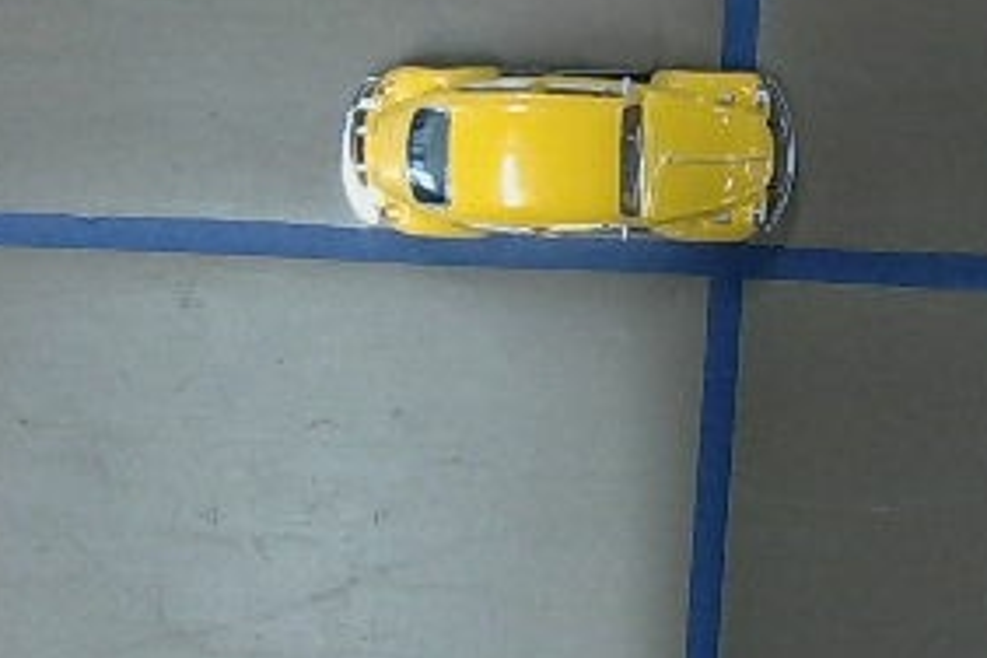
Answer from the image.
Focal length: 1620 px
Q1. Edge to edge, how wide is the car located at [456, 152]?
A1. 4.5 centimetres.

